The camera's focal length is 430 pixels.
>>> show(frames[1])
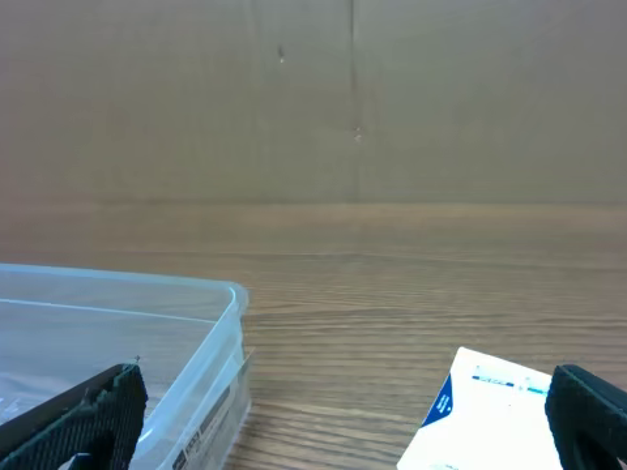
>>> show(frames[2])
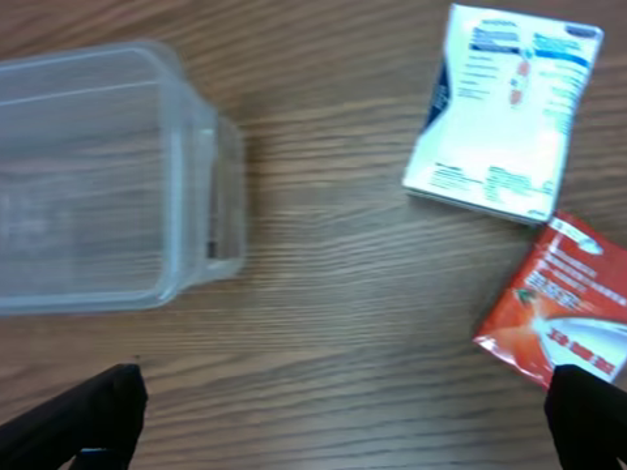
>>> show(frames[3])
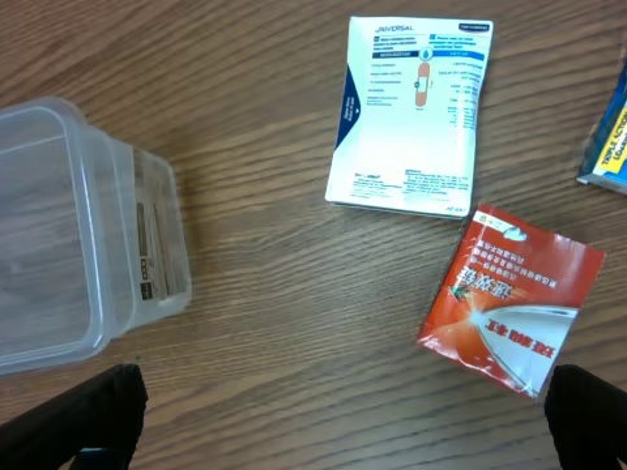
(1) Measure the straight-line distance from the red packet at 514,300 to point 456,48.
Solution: 6 inches
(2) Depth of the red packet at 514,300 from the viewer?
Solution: 9 inches
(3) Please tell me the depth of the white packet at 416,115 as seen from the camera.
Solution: 9 inches
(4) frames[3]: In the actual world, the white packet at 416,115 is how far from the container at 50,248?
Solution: 12 inches
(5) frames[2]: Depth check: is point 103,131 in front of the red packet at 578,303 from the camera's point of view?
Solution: no
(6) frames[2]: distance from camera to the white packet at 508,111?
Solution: 9 inches
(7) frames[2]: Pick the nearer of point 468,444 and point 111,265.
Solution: point 468,444
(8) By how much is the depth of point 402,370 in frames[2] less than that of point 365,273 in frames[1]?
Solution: 8 inches
